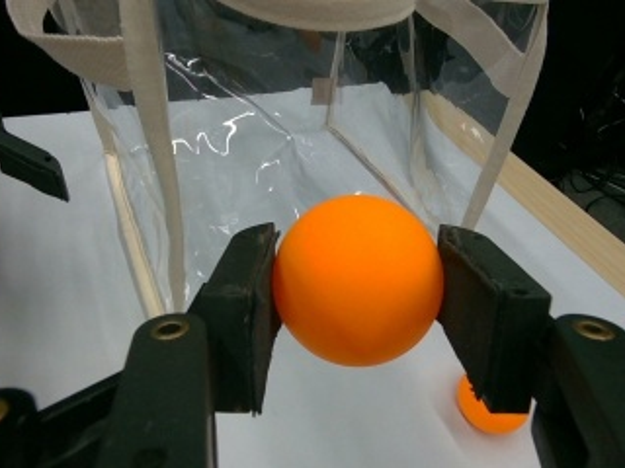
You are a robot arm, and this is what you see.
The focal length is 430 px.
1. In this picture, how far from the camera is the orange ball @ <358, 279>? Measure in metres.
Roughly 0.07 metres.
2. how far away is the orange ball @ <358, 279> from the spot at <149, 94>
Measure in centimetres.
Roughly 11 centimetres.
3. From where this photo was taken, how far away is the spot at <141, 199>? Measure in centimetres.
Roughly 34 centimetres.
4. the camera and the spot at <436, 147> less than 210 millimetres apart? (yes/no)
No.
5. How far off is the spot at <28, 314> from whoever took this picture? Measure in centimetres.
Roughly 26 centimetres.
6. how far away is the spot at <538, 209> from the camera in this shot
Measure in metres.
Roughly 0.44 metres.
